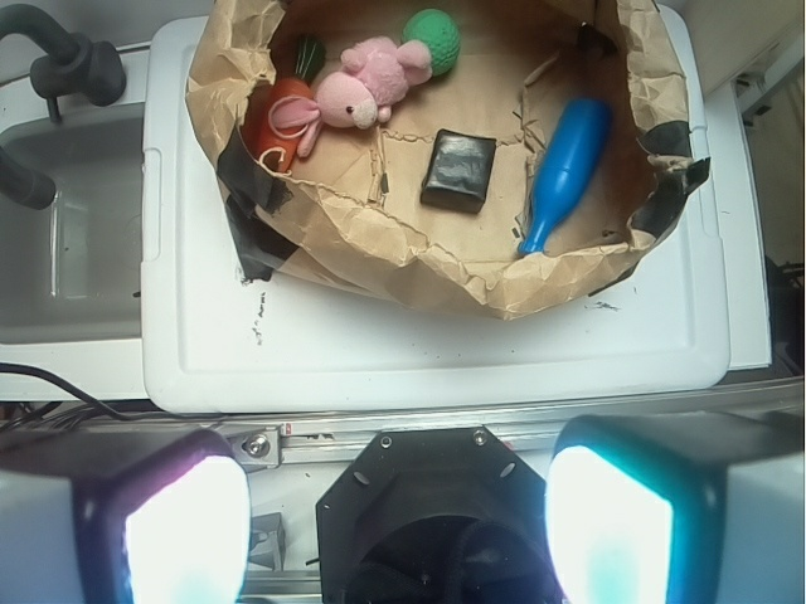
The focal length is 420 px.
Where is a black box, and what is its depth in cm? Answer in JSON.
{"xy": [459, 167], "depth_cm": 26.8}
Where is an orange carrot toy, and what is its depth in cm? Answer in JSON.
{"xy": [291, 92], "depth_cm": 26.7}
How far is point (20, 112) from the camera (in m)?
0.308
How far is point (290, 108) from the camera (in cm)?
26.2
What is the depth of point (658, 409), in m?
0.275
